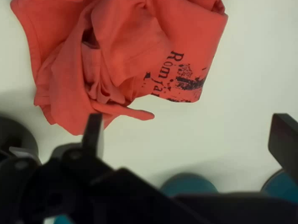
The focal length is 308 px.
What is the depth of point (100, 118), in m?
0.144
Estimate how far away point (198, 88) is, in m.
0.387
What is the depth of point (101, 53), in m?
0.313
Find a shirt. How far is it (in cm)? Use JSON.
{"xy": [127, 30], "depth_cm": 32.3}
